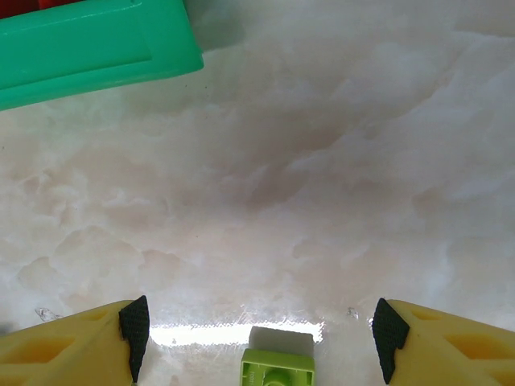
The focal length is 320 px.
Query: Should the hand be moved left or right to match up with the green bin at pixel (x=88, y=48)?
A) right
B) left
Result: B
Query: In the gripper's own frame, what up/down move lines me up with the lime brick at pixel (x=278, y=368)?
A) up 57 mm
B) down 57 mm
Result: B
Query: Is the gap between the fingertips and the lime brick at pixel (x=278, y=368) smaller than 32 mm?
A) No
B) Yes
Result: A
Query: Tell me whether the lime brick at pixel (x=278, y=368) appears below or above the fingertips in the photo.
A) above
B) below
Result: B
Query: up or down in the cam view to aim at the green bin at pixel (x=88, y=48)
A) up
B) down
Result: A
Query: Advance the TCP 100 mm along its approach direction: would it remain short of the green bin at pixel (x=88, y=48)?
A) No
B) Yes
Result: A
